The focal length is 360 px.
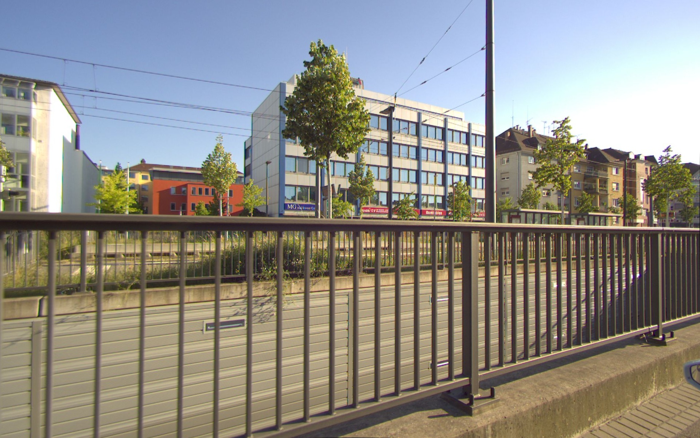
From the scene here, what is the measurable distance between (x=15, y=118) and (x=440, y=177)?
4867 centimetres

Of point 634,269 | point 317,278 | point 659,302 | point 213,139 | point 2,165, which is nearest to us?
point 634,269

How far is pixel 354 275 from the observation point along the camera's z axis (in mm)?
7614

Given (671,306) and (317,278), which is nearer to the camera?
(671,306)

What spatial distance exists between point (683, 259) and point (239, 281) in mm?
6157

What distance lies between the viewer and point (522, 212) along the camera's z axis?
3382 cm

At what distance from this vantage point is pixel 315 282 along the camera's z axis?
719cm

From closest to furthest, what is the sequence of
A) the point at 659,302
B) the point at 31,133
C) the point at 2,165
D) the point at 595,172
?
the point at 659,302 < the point at 2,165 < the point at 31,133 < the point at 595,172

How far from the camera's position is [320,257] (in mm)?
7738

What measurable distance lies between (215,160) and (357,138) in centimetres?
1466

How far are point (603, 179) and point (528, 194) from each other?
5129 centimetres

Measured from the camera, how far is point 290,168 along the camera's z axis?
140 ft

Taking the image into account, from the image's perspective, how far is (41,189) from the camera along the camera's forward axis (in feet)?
103

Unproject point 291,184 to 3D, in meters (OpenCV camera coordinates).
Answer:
(-7.41, -4.41, 43.85)

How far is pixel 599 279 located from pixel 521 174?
67778mm

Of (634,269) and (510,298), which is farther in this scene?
(510,298)

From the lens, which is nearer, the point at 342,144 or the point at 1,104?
the point at 342,144

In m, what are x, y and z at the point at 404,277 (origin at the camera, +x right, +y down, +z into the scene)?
(1.18, 1.23, 8.22)

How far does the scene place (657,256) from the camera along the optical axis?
11.3 feet

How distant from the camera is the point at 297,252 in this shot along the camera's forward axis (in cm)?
736

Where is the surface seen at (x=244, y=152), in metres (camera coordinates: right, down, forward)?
(-21.19, -12.99, 70.01)

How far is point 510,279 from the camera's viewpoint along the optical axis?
1025cm

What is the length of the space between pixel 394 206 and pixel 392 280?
41908 mm
